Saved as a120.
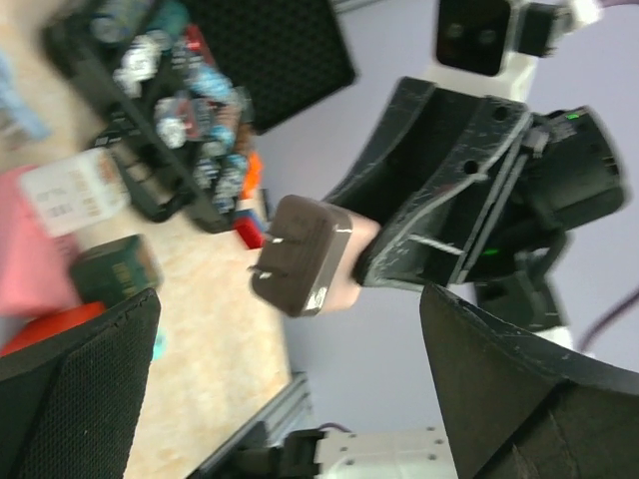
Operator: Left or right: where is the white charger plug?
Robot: left
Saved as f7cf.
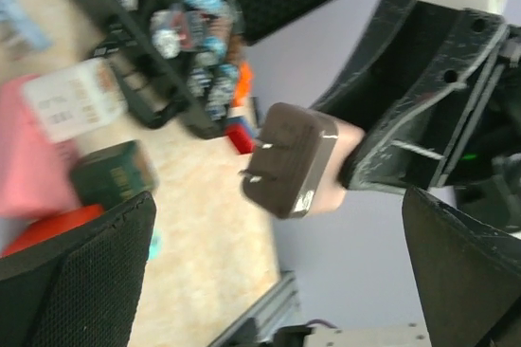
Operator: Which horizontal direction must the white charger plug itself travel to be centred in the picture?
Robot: right
